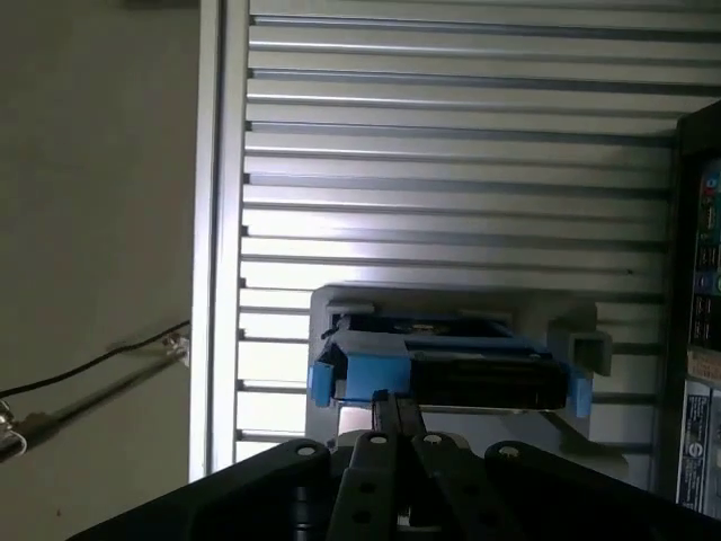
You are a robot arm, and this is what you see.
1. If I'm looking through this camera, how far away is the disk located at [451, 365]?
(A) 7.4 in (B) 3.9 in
A
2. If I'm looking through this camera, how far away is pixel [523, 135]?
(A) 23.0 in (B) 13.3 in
B
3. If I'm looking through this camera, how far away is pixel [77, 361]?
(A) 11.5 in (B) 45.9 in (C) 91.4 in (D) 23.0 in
B
